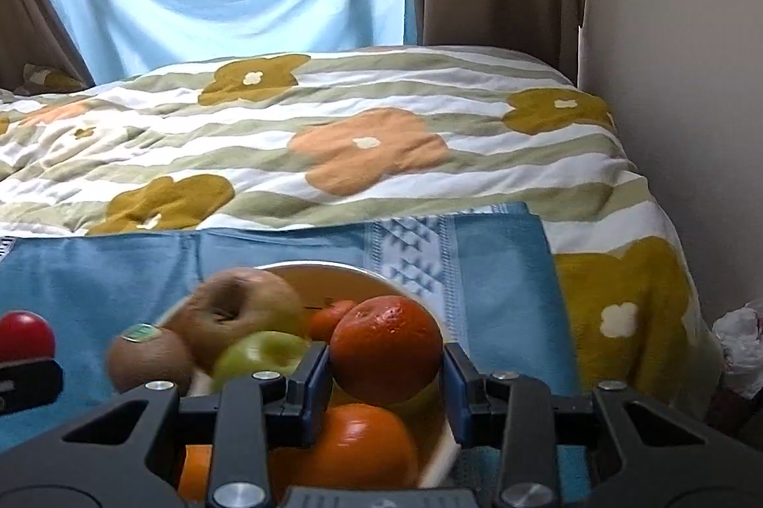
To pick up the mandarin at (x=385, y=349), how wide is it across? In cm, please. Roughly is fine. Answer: 3cm
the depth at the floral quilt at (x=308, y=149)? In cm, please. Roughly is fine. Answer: 89cm
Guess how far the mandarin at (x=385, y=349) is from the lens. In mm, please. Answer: 126mm
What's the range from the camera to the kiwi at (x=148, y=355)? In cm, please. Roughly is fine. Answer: 23cm
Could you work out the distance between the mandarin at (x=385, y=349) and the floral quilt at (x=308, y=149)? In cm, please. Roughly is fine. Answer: 80cm
